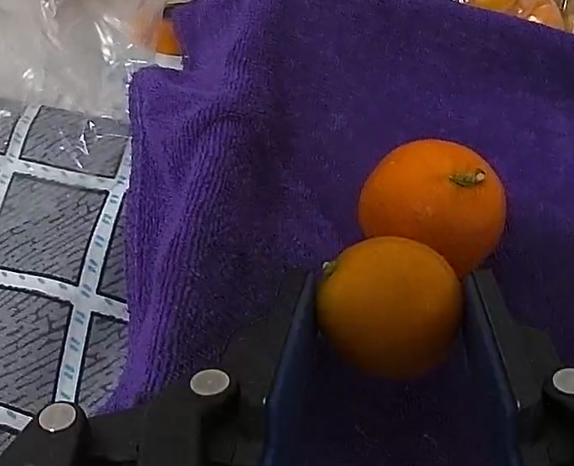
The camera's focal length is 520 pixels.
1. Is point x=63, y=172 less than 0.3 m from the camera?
yep
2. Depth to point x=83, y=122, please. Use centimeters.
The range from the camera to point x=83, y=122 is 17.0 cm.
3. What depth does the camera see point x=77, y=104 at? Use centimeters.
The camera is separated from point x=77, y=104 by 17.2 cm.
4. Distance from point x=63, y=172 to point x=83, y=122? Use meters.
Measured in 3D, the distance from point x=83, y=122 to point x=63, y=172 is 0.021 m.
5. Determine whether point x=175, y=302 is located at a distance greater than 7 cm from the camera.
yep
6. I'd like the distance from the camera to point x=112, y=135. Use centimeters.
In this image, the depth of point x=112, y=135 is roughly 16.9 cm.
